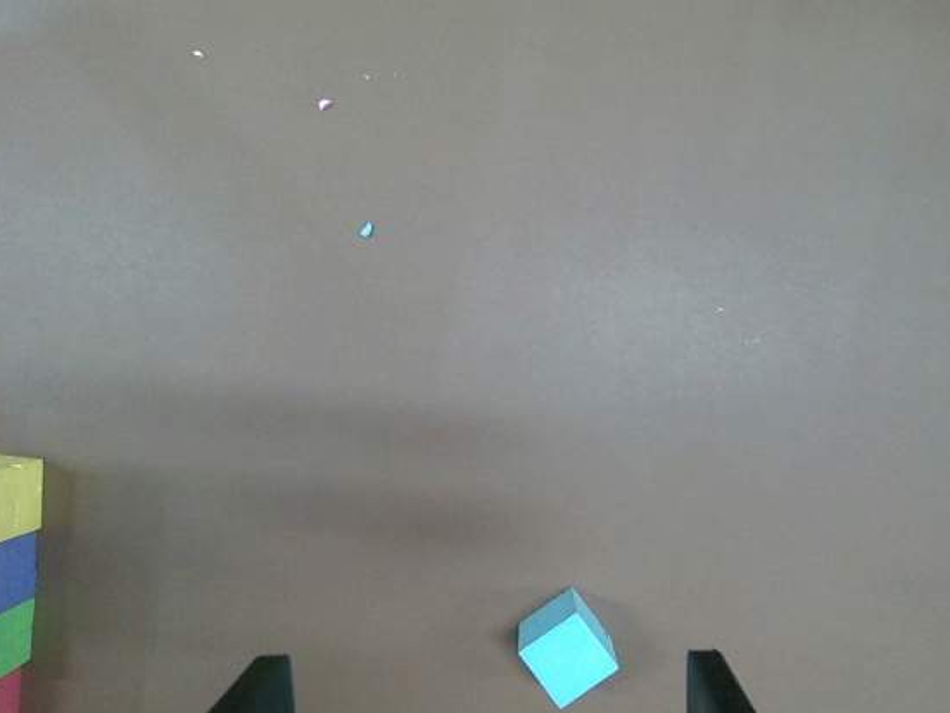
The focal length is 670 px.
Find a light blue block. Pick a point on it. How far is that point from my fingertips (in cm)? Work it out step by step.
Where the fingertips would meet: at (492, 660), depth ≈ 16.4 cm
Light blue block: at (563, 646), depth ≈ 52.7 cm
Forward = object depth − fingertip depth = 52.7 − 16.4 = 36.3 cm
Right of the fingertips ≈ 3.3 cm
Down from the fingertips ≈ 12.2 cm
Distance = √(forward² + right² + down²) = √(36.3² + 3.3² + 12.2²) = 38.4 cm
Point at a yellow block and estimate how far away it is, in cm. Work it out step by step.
Location: (11, 482)
Edge pixels: (11, 456), (11, 537)
Apparent size = 537 − 456 = 81 px
True size ≈ 6.8 cm
Depth = focal length × true size ÷ apparent size = 670 × 6.8 ÷ 81 = 56.2 cm
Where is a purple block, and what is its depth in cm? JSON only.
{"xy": [7, 565], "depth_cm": 55.5}
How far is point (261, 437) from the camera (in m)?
0.577
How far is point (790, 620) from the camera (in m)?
0.584
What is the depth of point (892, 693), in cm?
58.8
